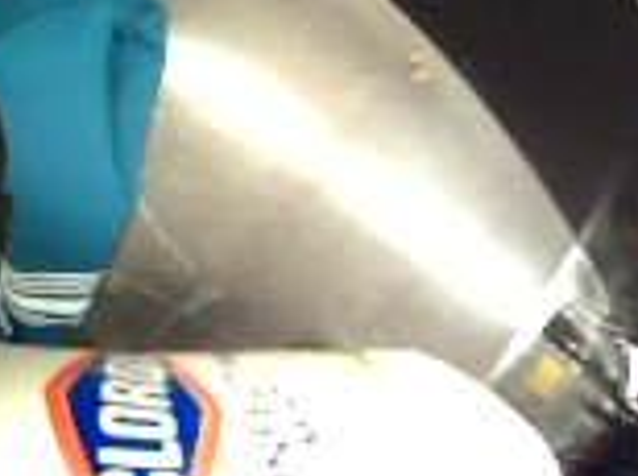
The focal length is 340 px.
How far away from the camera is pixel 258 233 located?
0.286 meters

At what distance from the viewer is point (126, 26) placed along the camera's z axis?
0.635 feet

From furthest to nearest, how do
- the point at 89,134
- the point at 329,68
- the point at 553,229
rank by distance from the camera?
the point at 553,229
the point at 329,68
the point at 89,134

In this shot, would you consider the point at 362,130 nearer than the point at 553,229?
Yes

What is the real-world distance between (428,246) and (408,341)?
4.39 inches

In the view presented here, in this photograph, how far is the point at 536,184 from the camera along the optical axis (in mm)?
376

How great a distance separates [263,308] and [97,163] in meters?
0.186

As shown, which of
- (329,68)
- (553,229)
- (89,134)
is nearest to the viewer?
(89,134)

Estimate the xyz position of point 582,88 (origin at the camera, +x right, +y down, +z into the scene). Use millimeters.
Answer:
(221, -125, 210)

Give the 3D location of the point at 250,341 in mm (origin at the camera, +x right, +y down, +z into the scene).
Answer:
(-64, 97, 307)

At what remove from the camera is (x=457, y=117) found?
0.316m

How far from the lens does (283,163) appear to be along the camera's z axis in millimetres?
278

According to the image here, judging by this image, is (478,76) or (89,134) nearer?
(89,134)

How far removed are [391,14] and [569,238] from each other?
0.418 m

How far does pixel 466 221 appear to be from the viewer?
0.350 meters

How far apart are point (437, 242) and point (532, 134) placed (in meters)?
0.164

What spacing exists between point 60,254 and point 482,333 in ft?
1.540

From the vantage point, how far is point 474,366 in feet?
1.377

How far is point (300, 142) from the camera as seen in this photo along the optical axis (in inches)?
10.95

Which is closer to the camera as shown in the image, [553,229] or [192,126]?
[192,126]

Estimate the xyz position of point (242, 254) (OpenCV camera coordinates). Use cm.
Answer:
(-6.5, 1.4, 28.6)

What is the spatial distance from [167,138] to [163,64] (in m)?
0.060

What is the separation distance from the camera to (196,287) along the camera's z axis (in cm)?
28.0
